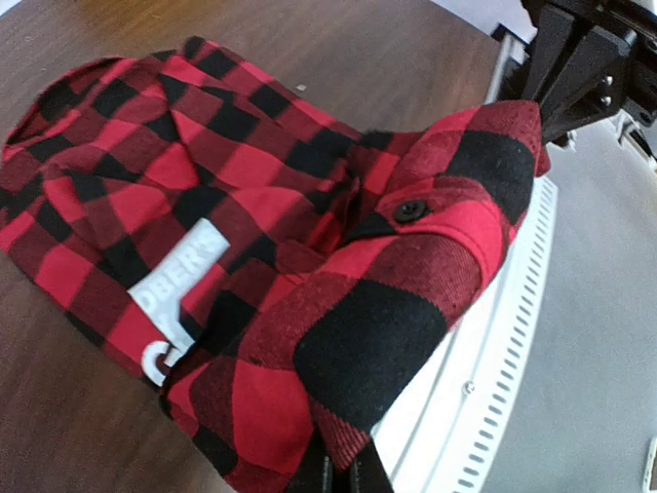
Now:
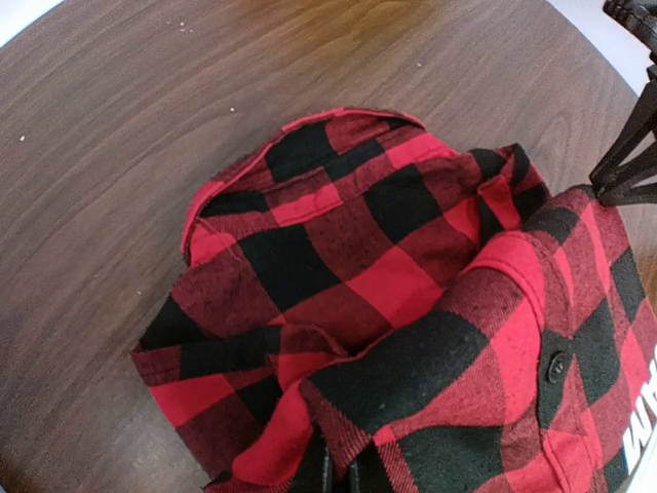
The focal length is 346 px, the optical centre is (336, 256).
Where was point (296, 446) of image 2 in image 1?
on the gripper
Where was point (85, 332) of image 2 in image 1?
out of view
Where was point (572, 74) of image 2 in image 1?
out of view
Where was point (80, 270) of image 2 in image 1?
out of view
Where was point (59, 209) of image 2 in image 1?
out of view
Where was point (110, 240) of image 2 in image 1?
out of view
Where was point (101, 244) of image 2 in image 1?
out of view
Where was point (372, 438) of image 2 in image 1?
on the gripper
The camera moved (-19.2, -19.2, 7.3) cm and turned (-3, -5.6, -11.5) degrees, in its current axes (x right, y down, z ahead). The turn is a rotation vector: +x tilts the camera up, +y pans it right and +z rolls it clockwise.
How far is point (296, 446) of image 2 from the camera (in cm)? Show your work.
Same point in image 1: it moves with the camera, so can't triangulate
Estimated depth ≈ 8.4 cm
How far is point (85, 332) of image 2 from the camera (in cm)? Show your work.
Same point in image 1: out of view, so can't triangulate
Estimated depth ≈ 14.7 cm
